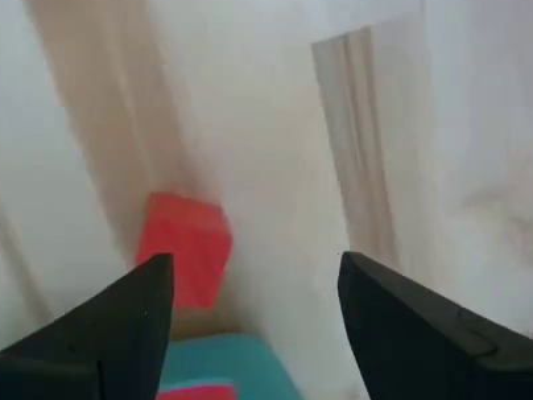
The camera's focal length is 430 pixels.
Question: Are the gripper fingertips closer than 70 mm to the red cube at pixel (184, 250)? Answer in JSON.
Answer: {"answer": true}

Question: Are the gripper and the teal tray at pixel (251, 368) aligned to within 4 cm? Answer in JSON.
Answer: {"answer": false}

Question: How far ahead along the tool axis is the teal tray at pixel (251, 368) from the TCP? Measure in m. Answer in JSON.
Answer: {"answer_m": 0.036}

